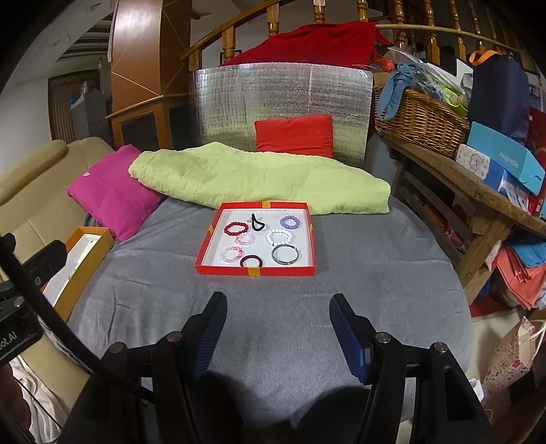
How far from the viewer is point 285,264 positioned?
465 mm

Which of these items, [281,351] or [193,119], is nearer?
[281,351]

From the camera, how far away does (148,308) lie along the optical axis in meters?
0.37

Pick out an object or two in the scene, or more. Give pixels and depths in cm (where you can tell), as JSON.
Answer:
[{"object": "wicker basket", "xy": [420, 123], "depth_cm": 54.8}, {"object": "dark red bead bracelet", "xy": [236, 228]}, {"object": "wooden bench", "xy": [478, 202]}, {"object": "long orange box", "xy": [99, 244], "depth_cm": 47.1}, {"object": "red tray", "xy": [205, 251], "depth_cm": 49.9}, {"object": "green quilt", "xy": [256, 178], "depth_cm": 64.6}]

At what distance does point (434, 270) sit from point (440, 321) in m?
0.16

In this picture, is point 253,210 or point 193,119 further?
point 193,119

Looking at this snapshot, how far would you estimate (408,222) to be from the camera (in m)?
0.60

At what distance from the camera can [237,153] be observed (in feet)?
2.74

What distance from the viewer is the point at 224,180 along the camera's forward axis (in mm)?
631

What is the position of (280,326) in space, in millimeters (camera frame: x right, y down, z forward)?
(6, 153, 354)

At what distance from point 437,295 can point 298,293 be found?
348 mm

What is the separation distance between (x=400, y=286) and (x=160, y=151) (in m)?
0.87

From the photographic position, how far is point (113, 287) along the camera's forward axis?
404 millimetres

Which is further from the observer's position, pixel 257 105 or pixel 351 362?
pixel 257 105

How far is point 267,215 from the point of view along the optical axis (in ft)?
2.03

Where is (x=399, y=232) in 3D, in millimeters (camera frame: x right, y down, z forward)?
(377, -24, 568)

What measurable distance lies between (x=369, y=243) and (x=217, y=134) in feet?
3.38

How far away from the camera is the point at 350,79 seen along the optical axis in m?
0.78
